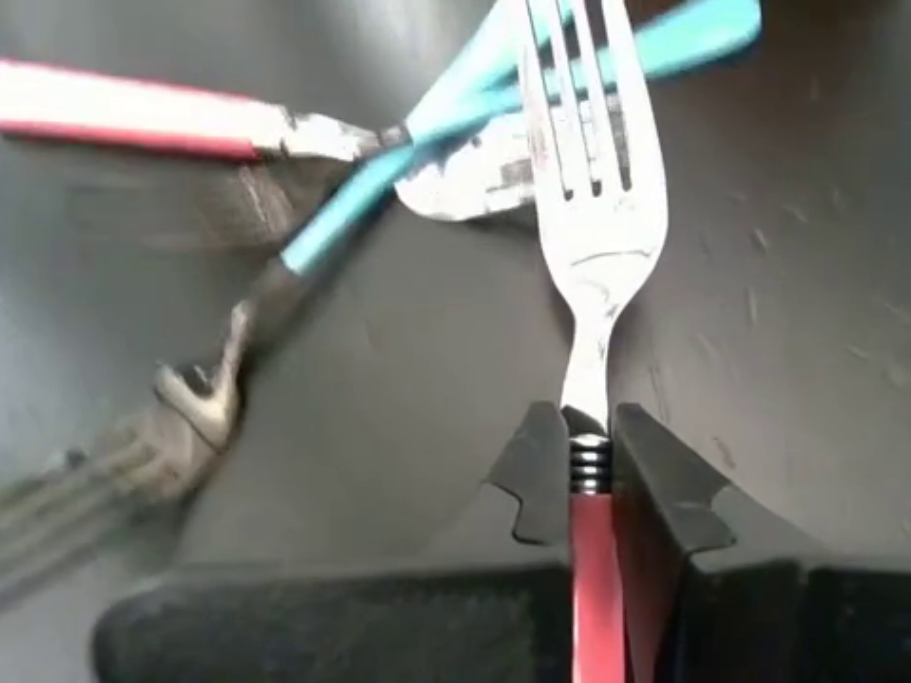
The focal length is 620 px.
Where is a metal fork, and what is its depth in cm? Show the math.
Pixel: (604, 219)
Edges: (543, 248), (665, 233)
Size in pixels = √((665 - 543)² + (248 - 233)²) = 123 px
Real size ≈ 2.5 cm
Depth = focal length × real size / size in pixels = 620 × 2.5 / 123 = 12.6 cm
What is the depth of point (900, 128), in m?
0.152
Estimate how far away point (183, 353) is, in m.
0.156
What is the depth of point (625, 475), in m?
0.087
